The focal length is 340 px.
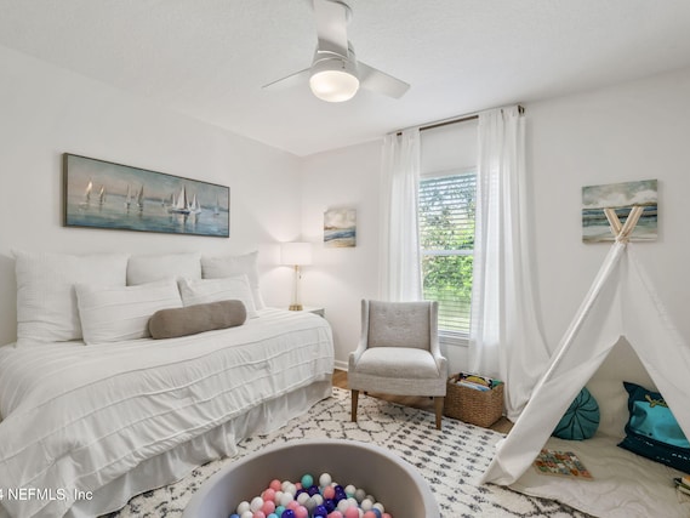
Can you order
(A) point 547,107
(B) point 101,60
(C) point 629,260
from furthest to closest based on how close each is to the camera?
(A) point 547,107
(B) point 101,60
(C) point 629,260

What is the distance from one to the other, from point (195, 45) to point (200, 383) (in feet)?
6.72

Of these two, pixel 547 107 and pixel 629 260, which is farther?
pixel 547 107

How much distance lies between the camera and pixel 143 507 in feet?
5.73

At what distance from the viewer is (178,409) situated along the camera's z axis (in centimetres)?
192

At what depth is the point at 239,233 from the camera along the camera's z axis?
3659 millimetres

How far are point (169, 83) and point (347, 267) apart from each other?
241cm

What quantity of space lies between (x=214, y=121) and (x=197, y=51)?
1169 millimetres

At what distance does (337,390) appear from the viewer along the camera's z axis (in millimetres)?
3373

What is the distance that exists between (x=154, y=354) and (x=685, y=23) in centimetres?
345

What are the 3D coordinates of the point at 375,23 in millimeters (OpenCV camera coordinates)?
(167, -1296, 1897)

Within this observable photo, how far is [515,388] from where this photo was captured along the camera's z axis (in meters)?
2.79

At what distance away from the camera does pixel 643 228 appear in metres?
2.44

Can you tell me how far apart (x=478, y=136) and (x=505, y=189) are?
556 millimetres

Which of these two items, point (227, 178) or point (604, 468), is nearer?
point (604, 468)

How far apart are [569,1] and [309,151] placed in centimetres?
290

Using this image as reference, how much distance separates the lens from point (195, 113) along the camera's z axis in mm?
3107

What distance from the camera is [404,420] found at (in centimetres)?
272

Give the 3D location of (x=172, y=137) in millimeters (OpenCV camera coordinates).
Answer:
(-1525, -1074, 3059)

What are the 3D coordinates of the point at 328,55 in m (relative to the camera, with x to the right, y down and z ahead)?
(-0.09, -1.03, 1.73)

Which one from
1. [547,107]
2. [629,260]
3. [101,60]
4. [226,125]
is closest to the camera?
[629,260]

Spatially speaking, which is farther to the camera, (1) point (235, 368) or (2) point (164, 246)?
(2) point (164, 246)

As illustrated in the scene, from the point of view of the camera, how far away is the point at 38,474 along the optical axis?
1.42 meters
